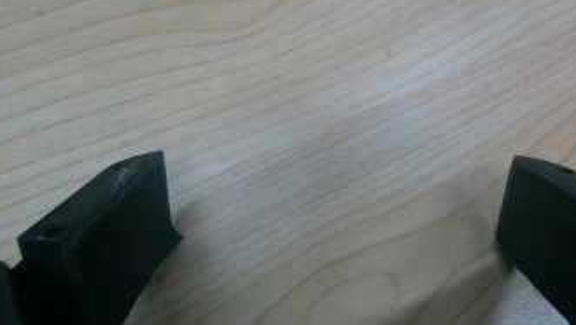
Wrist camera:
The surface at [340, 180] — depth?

11 cm.

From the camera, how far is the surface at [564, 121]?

11 cm.

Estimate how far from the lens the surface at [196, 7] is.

14 cm.

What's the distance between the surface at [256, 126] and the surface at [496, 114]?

7 cm.

